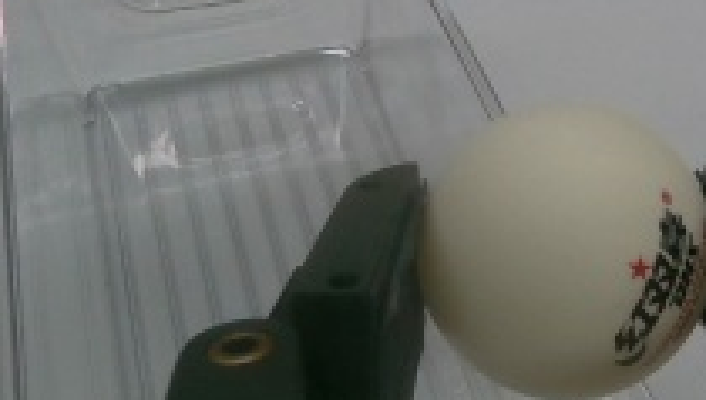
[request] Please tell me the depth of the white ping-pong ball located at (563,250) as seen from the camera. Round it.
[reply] 7 centimeters
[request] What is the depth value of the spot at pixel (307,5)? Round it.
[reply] 25 centimeters
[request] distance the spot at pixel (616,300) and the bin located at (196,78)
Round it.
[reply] 22 centimeters
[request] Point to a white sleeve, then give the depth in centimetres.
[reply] Not found
